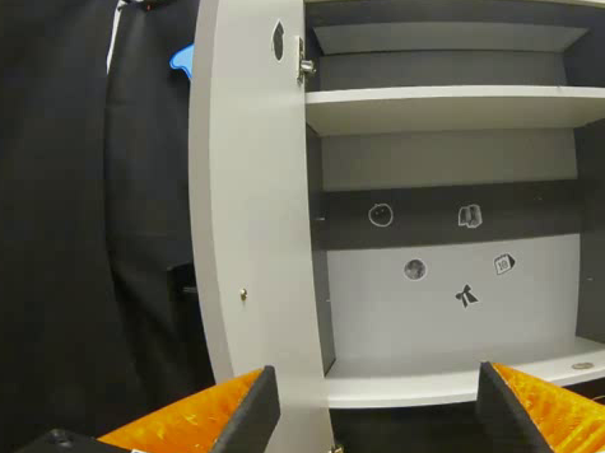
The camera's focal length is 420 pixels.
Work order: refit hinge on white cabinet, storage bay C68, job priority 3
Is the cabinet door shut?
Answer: No, it's open.
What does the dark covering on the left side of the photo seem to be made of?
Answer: It seems to be made of black fabric.
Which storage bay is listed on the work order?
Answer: Bay C68
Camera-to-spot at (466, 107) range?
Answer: 44 centimeters
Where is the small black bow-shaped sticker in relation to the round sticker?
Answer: The bow-shaped sticker is below and to the right of the round sticker.
